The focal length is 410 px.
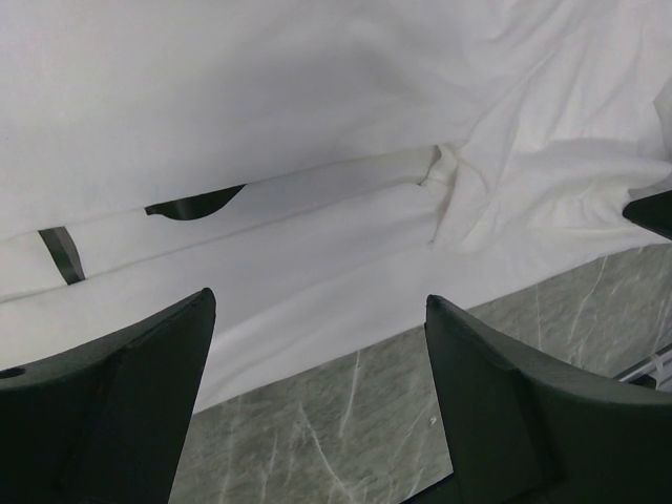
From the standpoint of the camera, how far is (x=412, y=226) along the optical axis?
257mm

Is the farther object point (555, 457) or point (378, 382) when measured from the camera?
point (378, 382)

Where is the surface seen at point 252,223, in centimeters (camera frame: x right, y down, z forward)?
(-4.4, -1.7, 22.0)

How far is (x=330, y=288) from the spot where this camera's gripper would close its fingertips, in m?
0.10

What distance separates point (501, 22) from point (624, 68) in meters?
0.12

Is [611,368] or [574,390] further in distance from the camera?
[611,368]

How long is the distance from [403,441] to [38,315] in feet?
0.87

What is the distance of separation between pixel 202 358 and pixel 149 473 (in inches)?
1.63

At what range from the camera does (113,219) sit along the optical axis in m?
0.19

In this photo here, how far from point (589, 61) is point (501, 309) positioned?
0.18 m

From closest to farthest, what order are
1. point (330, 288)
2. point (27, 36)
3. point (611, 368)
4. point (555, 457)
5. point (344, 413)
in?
point (555, 457)
point (27, 36)
point (330, 288)
point (344, 413)
point (611, 368)

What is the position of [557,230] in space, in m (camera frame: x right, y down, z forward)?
(0.172, -0.019, 0.315)

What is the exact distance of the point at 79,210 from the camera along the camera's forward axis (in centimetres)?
18.7

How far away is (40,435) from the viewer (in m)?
0.06

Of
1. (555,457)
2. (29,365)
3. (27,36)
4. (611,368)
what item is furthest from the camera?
(611,368)

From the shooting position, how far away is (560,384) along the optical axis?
0.230 feet

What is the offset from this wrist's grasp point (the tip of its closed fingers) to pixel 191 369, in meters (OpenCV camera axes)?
(-0.039, 0.018, -0.022)

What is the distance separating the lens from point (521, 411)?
0.237 ft

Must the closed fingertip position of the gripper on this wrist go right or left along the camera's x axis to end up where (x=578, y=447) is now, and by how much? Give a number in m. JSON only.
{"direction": "right", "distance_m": 0.039}

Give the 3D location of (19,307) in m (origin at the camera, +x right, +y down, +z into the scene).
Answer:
(-0.147, 0.024, 0.189)

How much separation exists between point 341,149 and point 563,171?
0.585 feet

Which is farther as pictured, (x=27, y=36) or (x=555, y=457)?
(x=27, y=36)

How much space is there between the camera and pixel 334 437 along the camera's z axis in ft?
0.96

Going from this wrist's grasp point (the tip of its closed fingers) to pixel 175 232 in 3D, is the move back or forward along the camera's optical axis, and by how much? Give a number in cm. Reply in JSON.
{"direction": "forward", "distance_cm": 5.7}

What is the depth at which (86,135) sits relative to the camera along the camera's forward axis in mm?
179

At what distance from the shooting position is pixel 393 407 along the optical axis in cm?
30.7

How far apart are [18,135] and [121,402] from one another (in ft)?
0.48
